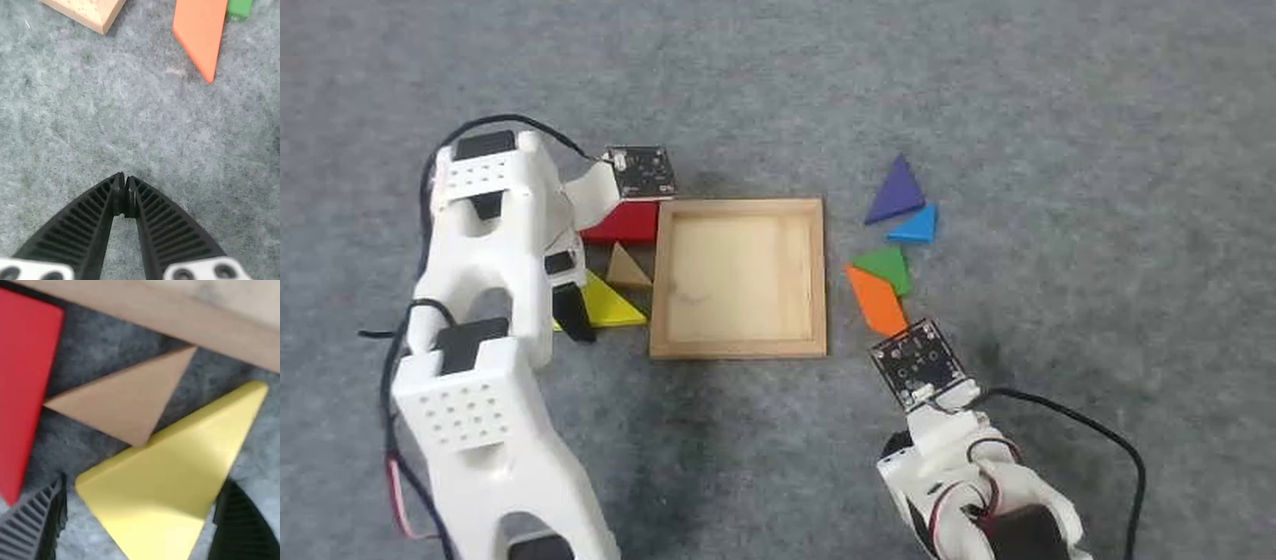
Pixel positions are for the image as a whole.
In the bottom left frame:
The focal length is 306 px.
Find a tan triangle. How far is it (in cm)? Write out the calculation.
Location: (122, 407)
Edge pixels: (118, 371), (144, 442)
Span in the image = √((144 - 118)² + (442 - 371)²) = 76 px
Actual span ≈ 2.6 cm
Distance = focal length · actual span / span in the image = 306 · 2.6 / 76 = 10.5 cm
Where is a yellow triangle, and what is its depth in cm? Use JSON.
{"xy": [169, 488], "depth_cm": 11.5}
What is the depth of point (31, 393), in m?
0.095
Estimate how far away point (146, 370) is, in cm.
9.4
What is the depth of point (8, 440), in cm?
10.1
